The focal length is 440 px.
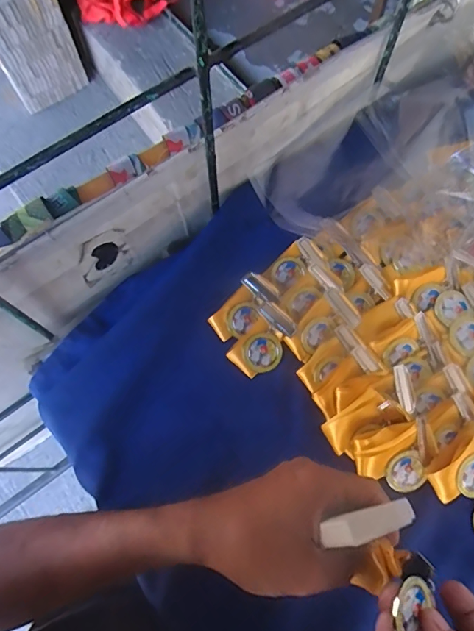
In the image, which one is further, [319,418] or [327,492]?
[319,418]

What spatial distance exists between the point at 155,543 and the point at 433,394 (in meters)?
0.271

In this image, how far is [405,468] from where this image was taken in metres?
0.380

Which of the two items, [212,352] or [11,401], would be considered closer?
[212,352]

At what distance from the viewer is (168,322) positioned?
42.1 cm

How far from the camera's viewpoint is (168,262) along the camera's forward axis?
0.439m

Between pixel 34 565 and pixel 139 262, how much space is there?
281 mm

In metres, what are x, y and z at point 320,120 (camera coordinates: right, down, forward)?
(0.088, -0.204, 0.460)

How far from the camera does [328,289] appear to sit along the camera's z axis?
0.425 m

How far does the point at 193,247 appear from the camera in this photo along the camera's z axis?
0.435m

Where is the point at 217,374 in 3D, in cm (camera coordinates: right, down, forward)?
(-1.9, 5.6, 41.8)

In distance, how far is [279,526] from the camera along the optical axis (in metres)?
0.270

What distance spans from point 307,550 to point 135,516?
0.118 metres

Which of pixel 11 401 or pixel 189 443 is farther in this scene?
pixel 11 401

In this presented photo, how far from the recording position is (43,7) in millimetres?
1151

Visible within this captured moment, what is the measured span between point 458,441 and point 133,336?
0.308 meters

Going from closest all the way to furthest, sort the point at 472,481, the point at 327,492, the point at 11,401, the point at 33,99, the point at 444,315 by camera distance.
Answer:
the point at 327,492 < the point at 472,481 < the point at 444,315 < the point at 11,401 < the point at 33,99

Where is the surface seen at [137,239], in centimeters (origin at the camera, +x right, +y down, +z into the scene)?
(-9.8, -7.4, 42.9)

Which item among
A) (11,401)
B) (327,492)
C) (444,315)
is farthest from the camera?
(11,401)

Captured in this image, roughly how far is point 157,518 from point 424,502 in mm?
233

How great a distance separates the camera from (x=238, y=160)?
431mm

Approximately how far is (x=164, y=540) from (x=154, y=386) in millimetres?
153

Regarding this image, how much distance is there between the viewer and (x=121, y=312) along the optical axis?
427mm
